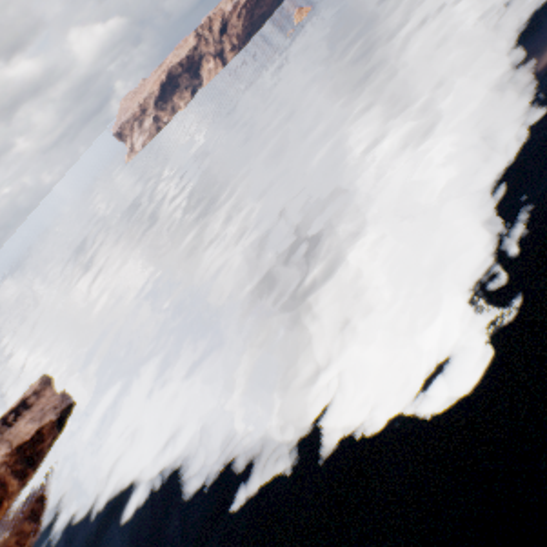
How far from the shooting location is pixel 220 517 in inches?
1742

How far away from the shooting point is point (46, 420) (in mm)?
78513

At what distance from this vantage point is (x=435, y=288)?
139 ft

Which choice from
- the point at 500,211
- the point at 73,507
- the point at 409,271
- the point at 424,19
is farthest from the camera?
the point at 424,19

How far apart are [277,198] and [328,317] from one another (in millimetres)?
28272

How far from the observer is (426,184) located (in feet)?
168

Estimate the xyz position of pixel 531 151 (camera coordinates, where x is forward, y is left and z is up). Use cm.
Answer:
(4353, -1870, 919)

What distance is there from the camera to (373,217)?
54174 millimetres

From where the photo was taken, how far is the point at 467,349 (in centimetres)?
3689

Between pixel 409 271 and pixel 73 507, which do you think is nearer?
pixel 409 271

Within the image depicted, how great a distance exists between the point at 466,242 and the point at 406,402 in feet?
40.7

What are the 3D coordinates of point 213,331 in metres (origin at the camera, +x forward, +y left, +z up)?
(63.86, 6.63, -5.80)

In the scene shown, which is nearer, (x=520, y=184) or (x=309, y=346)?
(x=520, y=184)

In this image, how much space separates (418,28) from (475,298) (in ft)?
166

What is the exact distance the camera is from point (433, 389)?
121ft

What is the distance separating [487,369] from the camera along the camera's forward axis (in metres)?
35.0

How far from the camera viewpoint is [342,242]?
182ft

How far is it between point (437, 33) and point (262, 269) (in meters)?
36.5

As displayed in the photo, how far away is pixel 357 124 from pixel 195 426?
39.5 m

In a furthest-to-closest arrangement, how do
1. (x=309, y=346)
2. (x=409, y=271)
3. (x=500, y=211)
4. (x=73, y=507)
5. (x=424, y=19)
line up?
(x=424, y=19) > (x=73, y=507) > (x=309, y=346) > (x=409, y=271) > (x=500, y=211)

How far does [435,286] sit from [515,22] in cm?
3239

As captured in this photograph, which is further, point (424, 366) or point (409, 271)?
point (409, 271)

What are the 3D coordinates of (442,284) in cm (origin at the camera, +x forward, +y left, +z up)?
(4190, -1144, -39)
